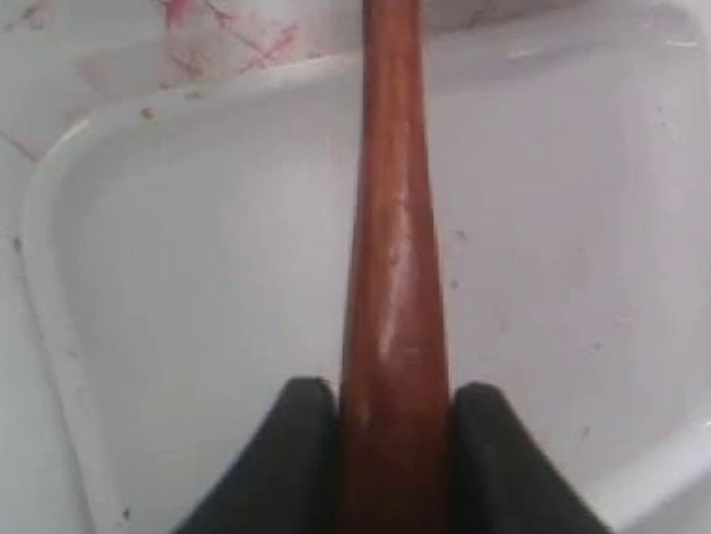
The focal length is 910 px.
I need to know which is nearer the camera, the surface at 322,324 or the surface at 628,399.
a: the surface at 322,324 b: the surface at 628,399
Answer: a
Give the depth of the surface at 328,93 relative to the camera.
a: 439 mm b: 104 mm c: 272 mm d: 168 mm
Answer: c
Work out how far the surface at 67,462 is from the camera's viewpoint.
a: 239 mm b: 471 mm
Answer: a
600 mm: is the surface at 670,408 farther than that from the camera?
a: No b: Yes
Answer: a
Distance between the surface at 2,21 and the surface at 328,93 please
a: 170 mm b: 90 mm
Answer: b
